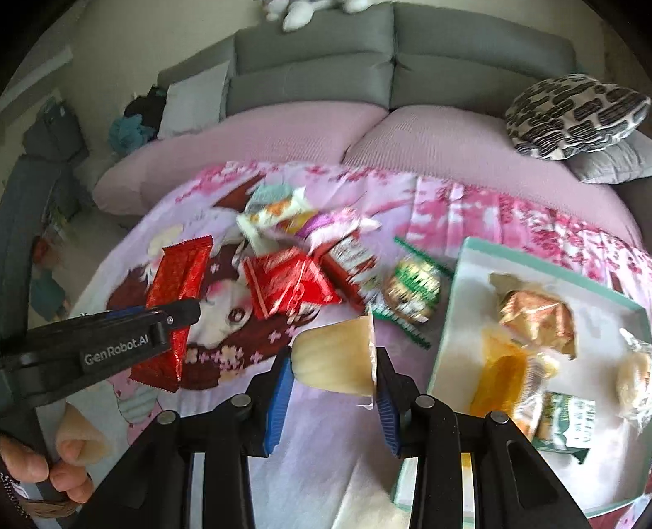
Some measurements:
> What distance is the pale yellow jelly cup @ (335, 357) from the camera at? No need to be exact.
10 cm
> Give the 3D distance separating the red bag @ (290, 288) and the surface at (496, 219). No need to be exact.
27 cm
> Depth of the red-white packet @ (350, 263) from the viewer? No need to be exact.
23 cm
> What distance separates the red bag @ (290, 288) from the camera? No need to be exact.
20 cm
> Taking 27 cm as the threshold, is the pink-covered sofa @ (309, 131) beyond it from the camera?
yes
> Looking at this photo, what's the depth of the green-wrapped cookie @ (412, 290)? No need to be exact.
19 cm
